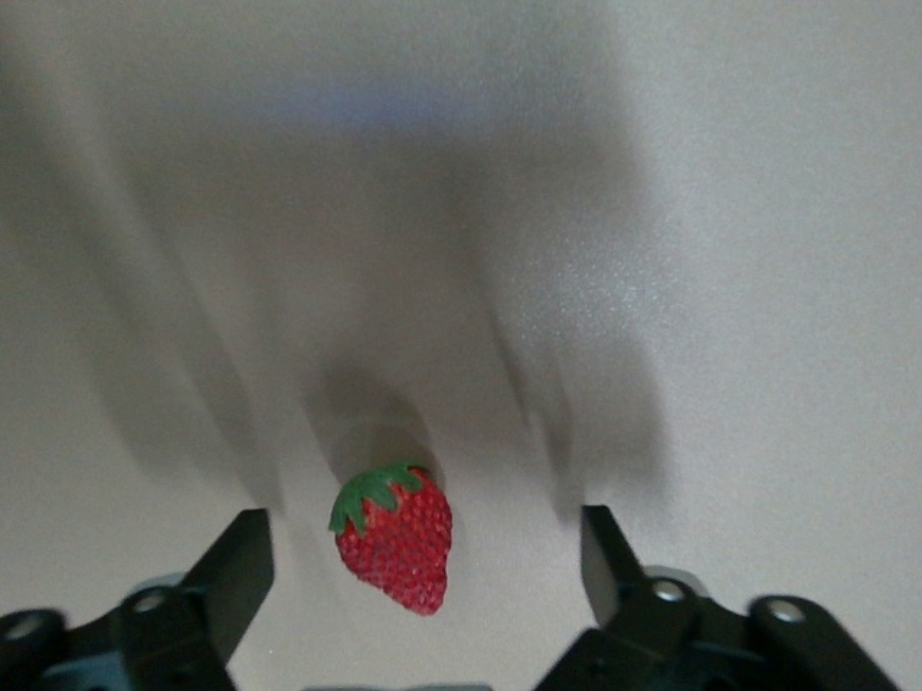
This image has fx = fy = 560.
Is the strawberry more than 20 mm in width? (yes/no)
yes
